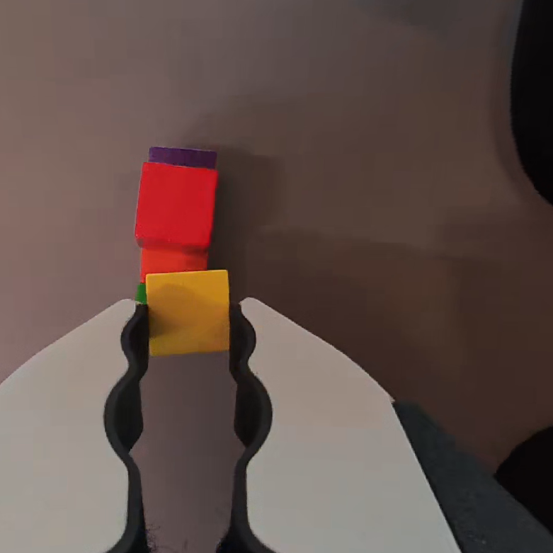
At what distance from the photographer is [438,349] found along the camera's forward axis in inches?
8.02

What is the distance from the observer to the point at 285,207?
0.198 meters

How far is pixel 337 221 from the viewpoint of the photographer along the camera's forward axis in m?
0.201

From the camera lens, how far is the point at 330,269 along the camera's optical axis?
0.199m

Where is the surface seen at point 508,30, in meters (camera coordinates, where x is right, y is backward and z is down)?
(0.074, -0.217, -0.080)

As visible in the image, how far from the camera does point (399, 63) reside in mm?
209

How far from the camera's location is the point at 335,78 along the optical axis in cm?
20.5

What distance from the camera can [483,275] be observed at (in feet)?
0.685

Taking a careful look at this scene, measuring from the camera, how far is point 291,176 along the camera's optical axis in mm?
199

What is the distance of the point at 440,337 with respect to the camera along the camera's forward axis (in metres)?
0.204

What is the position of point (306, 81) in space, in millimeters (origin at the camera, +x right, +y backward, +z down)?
(7, -203, -63)
